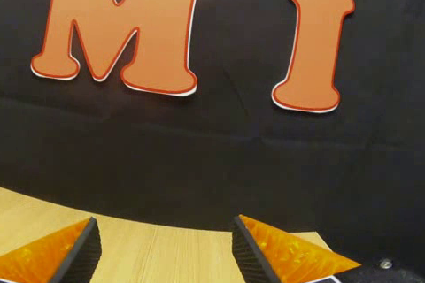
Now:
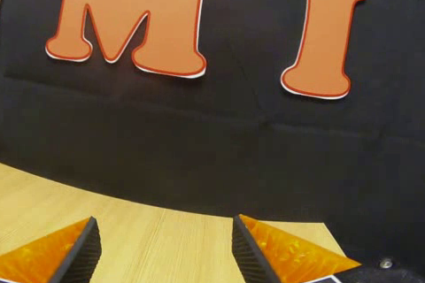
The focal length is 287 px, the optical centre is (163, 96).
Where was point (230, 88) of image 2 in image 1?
[220, 104]
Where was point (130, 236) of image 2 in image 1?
[126, 252]
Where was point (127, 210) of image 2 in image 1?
[120, 227]
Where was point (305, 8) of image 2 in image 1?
[295, 23]
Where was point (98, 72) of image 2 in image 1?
[86, 91]
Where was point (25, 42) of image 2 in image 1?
[9, 58]
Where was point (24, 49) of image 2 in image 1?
[8, 66]
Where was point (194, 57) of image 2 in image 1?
[184, 74]
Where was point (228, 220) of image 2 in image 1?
[223, 232]
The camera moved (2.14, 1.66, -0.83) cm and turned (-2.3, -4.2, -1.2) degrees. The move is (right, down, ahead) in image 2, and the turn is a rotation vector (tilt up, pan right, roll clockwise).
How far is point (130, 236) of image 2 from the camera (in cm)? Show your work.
Match in image 1: (126, 252)
Lens distortion: too large to triangulate
Estimated depth ≈ 51.9 cm
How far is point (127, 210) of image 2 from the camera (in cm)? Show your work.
Match in image 1: (120, 227)
Lens distortion: too large to triangulate
Estimated depth ≈ 62.3 cm
